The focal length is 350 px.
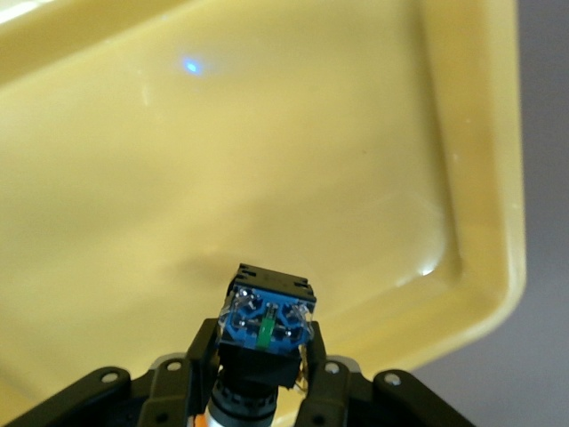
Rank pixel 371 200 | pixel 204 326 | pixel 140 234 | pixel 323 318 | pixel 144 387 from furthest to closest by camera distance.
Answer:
1. pixel 323 318
2. pixel 371 200
3. pixel 140 234
4. pixel 204 326
5. pixel 144 387

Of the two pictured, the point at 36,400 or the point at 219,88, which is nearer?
the point at 219,88

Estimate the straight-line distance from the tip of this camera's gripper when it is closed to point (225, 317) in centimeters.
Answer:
4.0

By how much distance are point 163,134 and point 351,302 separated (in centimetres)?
15.7

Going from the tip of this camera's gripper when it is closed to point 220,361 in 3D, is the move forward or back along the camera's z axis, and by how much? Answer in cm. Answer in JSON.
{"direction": "back", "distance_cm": 3.4}

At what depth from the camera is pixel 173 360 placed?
0.396 feet

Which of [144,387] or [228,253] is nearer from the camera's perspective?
[144,387]

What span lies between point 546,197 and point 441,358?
0.143m

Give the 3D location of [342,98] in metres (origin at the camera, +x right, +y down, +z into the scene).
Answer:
(0.028, -0.058, 0.171)

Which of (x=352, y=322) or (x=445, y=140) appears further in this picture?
(x=352, y=322)

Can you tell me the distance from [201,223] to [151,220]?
0.083 ft

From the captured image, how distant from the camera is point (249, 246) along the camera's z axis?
0.196 m

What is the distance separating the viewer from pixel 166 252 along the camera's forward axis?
187 mm

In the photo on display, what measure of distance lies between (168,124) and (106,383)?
0.108 meters

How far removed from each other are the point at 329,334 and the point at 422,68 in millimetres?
174

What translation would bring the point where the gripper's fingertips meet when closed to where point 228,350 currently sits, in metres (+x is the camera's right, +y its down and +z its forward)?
(-0.011, -0.009, -0.035)

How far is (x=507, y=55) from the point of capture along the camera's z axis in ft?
0.494

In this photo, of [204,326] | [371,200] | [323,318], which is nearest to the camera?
[204,326]

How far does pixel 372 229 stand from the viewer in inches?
8.23

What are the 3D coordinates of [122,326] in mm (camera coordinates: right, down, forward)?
(-96, 65, 200)

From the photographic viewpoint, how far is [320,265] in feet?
0.695

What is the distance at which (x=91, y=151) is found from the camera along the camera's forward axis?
0.516 feet

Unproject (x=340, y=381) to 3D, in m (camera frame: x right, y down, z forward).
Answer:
(0.017, 0.053, 0.110)

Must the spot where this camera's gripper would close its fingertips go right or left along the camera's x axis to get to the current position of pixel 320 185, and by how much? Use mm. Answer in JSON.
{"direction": "right", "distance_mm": 29}

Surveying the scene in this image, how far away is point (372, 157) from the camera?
0.188 metres

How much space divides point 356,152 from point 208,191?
8.1cm

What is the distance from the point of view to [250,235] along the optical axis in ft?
0.632
